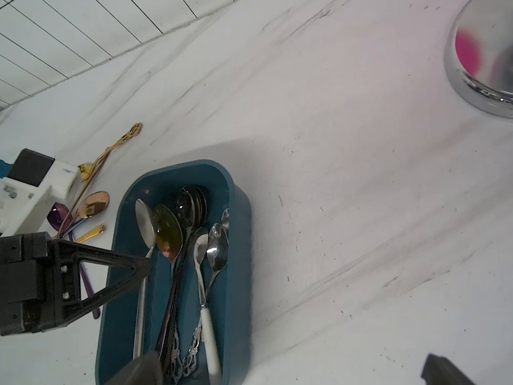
> Would tapping the silver spoon at 145,222 from the right move it closer to the middle of the image?
no
> If the gripper closed right now aiming at the silver spoon at 145,222, on which side of the silver spoon at 145,222, from the camera's view, would the gripper close, right or left?
right
